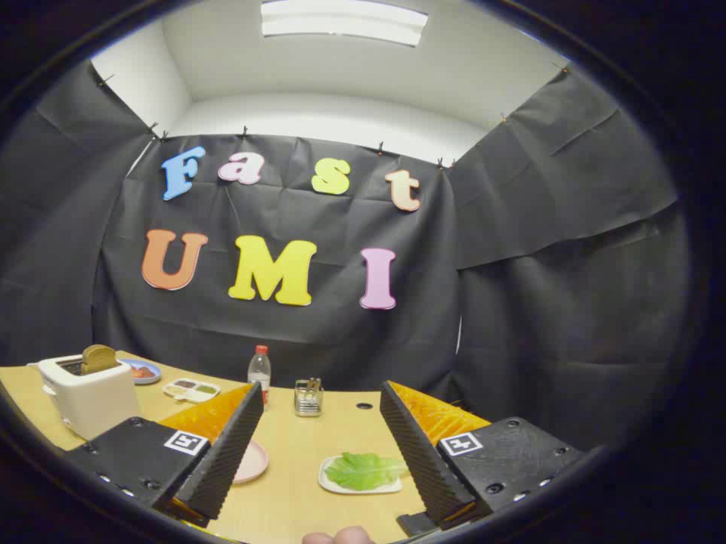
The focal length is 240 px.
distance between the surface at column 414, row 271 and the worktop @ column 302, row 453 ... 0.94 m
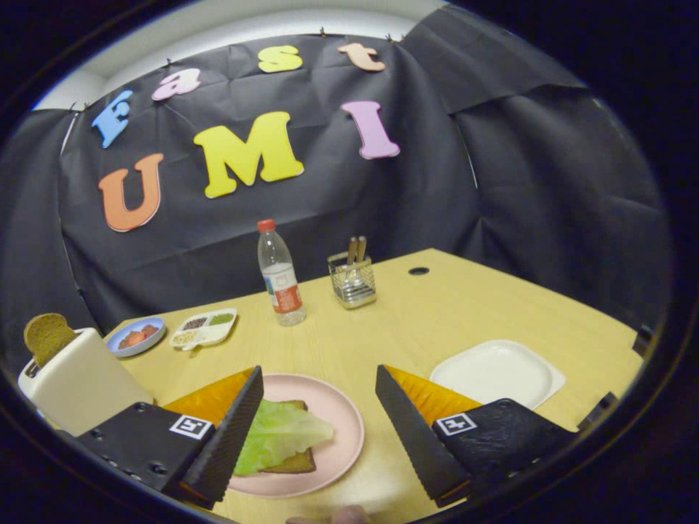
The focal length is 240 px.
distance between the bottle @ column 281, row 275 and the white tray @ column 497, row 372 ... 0.39 m
